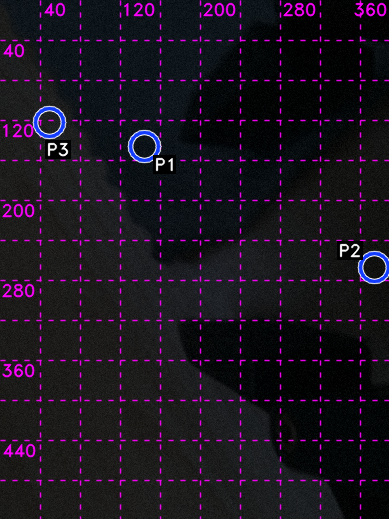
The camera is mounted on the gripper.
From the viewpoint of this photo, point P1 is 11.0 cm away.
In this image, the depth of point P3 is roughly 14.6 cm.
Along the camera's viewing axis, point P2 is 10.0 cm out.
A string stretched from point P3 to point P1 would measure 5.4 cm.
